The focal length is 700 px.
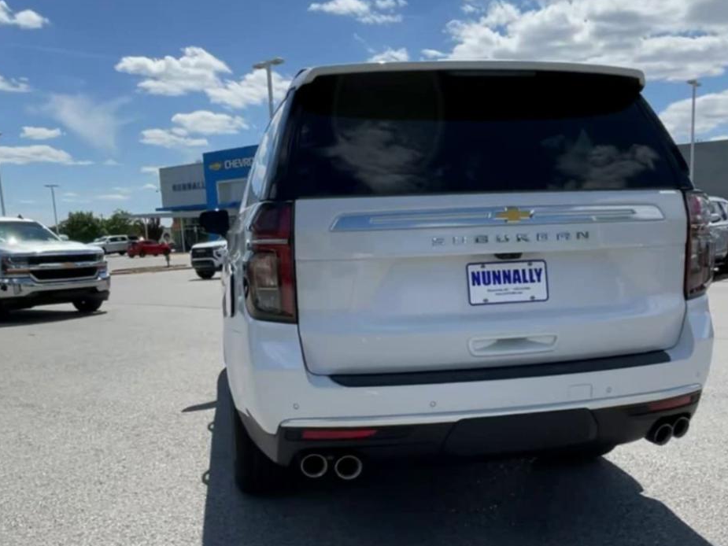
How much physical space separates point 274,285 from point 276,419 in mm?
501

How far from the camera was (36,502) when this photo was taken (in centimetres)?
396

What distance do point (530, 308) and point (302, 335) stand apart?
2.91ft

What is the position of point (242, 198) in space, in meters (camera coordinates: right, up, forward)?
(-0.69, 0.43, 4.23)

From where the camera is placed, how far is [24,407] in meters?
6.22

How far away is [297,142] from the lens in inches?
111

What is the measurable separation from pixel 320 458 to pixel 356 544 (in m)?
0.62

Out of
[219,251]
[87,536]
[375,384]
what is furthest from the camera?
[219,251]

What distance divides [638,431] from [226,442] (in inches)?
115

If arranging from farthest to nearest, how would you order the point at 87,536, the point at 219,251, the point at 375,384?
the point at 219,251 > the point at 87,536 > the point at 375,384

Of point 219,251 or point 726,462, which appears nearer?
point 726,462

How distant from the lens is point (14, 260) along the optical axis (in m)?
12.6

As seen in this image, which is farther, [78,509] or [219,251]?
[219,251]

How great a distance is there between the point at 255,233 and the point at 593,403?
4.80ft

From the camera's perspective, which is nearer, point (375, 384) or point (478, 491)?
point (375, 384)

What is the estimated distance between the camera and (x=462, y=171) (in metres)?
2.76

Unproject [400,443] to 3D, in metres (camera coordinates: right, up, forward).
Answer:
(0.14, -0.64, 2.64)

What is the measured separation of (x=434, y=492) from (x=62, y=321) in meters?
10.5

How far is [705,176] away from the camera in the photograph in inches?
2295

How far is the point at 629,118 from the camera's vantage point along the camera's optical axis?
300 cm

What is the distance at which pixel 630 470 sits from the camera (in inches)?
148

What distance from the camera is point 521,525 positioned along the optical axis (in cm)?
318

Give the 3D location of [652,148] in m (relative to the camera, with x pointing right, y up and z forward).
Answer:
(1.26, 0.55, 2.96)
